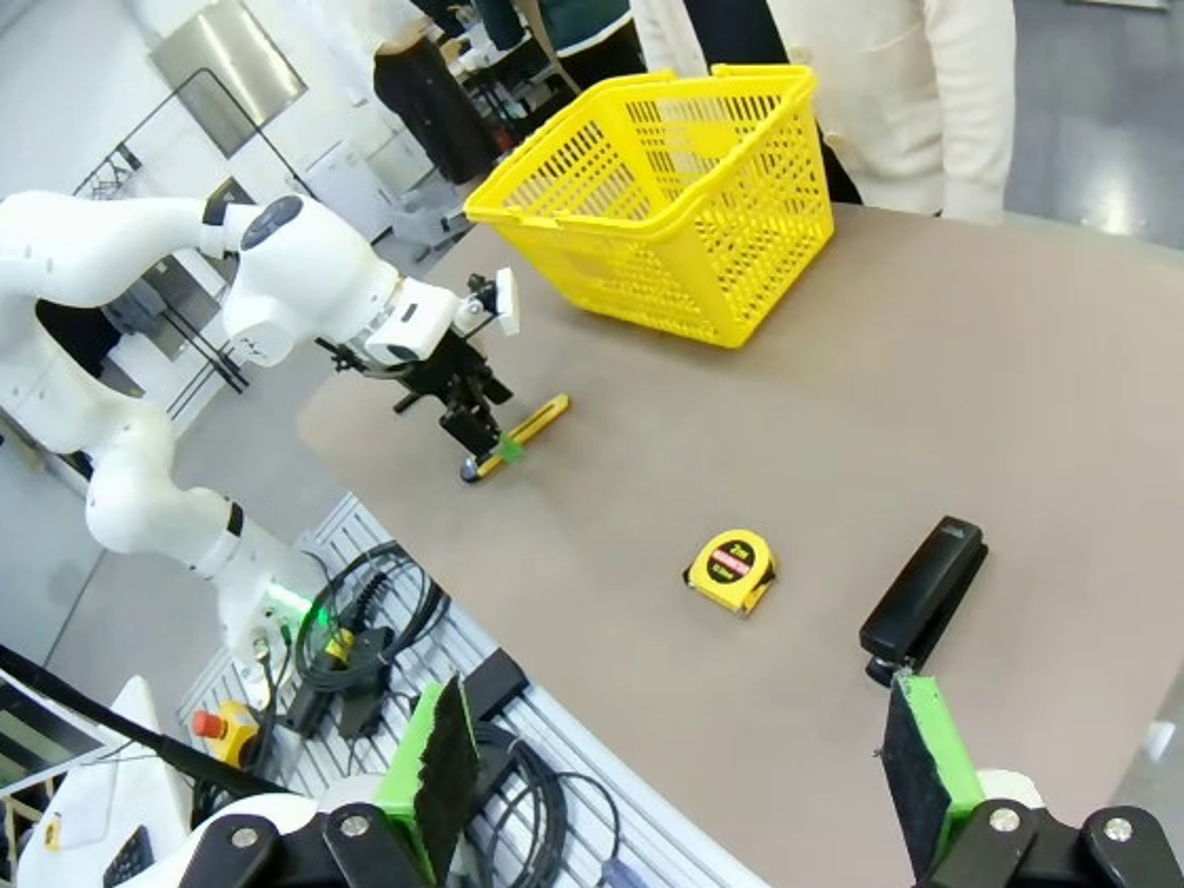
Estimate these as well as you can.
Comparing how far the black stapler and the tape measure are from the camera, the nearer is the black stapler.
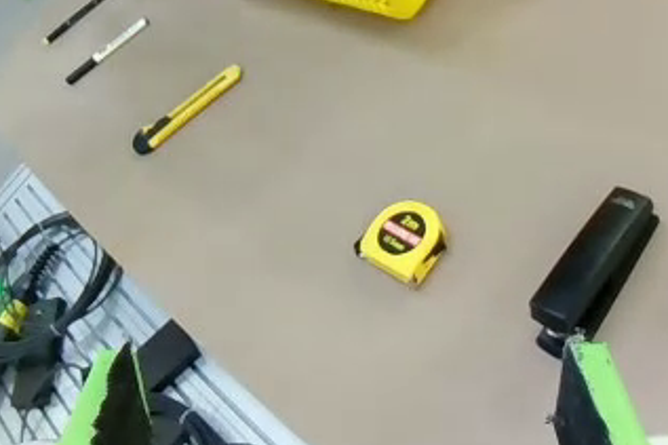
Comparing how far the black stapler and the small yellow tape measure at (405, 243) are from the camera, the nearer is the black stapler.
